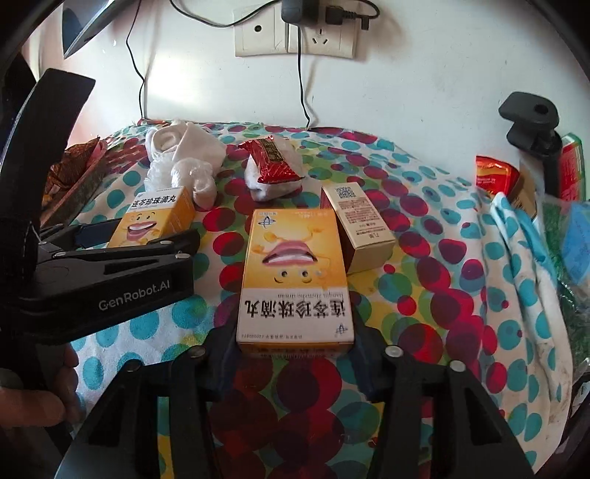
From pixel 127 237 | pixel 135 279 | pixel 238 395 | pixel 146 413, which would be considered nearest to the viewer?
pixel 146 413

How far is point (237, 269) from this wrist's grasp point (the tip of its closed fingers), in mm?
50

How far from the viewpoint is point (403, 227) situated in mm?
175

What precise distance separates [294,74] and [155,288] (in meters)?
0.303

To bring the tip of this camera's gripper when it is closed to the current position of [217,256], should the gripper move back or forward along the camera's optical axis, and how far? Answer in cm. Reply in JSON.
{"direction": "forward", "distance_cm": 2.6}

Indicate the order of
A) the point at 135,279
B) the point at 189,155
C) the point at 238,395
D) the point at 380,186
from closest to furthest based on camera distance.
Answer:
the point at 135,279
the point at 238,395
the point at 189,155
the point at 380,186

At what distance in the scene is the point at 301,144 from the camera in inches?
10.38

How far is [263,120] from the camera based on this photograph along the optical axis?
0.313 m

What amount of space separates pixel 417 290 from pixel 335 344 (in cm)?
8.4

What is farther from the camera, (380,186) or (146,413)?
(380,186)

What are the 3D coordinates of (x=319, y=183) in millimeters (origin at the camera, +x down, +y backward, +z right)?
(-64, -210, 24)

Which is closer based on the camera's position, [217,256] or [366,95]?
[217,256]

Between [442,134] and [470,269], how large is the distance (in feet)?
0.635

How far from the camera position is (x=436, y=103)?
0.194 meters

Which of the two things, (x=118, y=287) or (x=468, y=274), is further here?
(x=468, y=274)

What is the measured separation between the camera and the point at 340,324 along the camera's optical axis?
0.091m

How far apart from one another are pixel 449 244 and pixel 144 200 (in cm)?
25.8

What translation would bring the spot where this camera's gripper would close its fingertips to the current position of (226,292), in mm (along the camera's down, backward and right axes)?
(-10, -8, -45)

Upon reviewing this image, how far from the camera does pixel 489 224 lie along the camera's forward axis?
0.591 ft

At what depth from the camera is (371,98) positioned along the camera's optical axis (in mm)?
230

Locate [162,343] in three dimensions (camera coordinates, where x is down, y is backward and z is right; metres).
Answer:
(0.057, -0.113, -0.081)

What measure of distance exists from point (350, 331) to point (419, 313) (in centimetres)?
6.8

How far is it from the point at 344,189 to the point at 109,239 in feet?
0.647

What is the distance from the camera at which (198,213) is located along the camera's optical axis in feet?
0.604

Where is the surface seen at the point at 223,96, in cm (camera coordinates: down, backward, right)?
(-25.3, -29.7, -11.8)

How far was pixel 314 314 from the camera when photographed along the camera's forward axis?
0.095m

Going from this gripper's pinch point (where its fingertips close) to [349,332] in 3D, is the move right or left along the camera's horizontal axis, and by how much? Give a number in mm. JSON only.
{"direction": "right", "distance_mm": 22}
